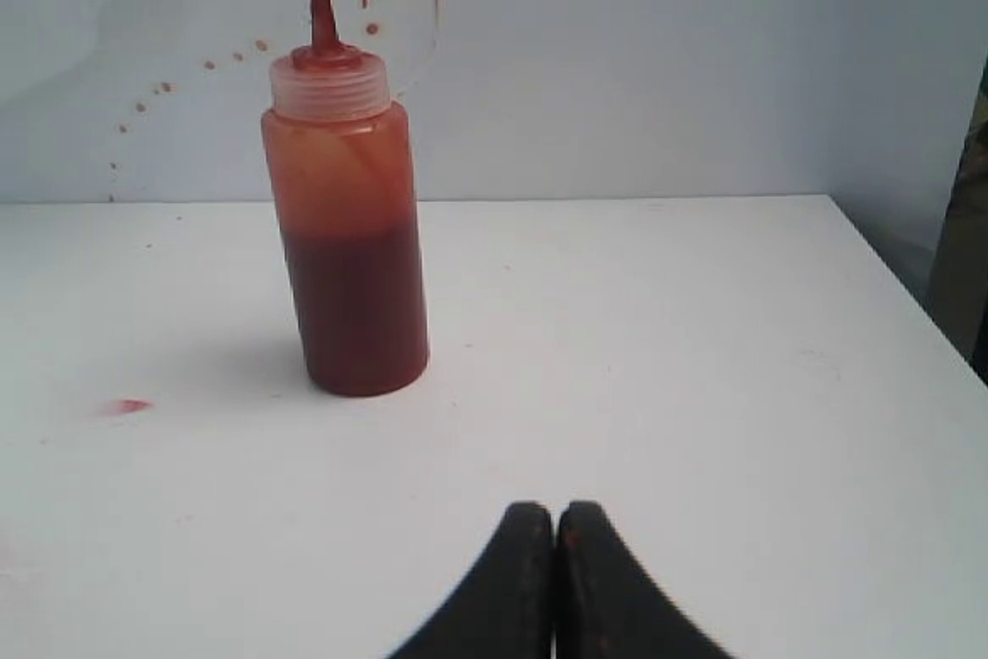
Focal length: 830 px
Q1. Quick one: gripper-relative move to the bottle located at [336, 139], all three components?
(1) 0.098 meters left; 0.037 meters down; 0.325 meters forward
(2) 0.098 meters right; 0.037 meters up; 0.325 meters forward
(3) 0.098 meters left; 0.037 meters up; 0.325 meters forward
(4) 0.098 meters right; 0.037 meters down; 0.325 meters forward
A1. 3

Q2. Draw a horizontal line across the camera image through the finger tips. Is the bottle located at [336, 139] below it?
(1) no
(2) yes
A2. 1

